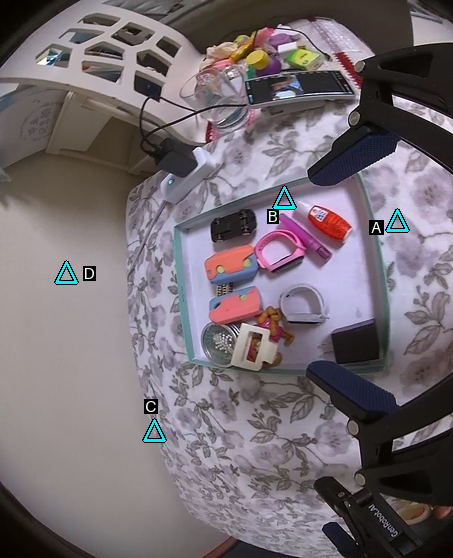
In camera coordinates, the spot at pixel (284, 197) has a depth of 27.1 centimeters.
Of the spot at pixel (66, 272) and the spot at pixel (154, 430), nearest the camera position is the spot at pixel (66, 272).
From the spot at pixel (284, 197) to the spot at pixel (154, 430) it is 67.1 centimeters.
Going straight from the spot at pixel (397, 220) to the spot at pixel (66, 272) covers 62.9 centimeters.
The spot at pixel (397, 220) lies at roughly 19.7 centimeters from the camera.
